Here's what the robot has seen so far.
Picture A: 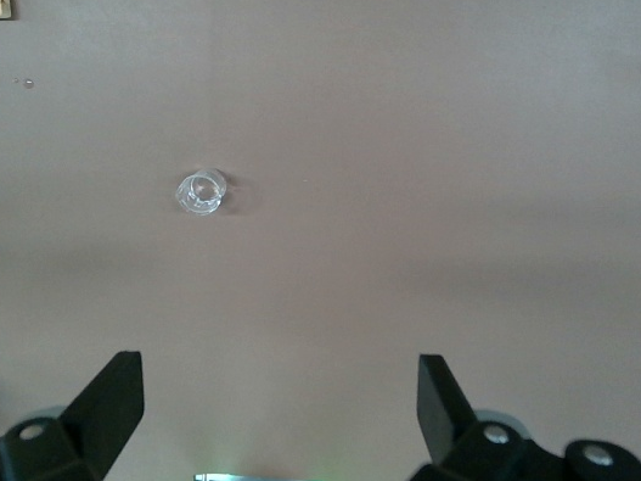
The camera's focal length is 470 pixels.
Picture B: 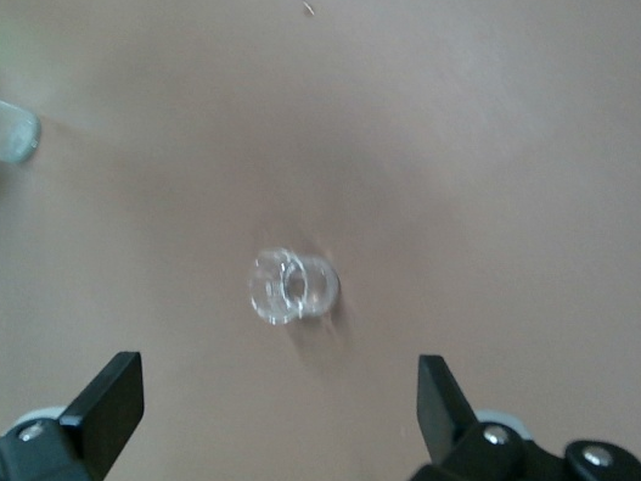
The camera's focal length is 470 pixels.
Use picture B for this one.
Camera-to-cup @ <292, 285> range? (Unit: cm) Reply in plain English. 37.1 cm from the camera.
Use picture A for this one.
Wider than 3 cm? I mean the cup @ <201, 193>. Yes
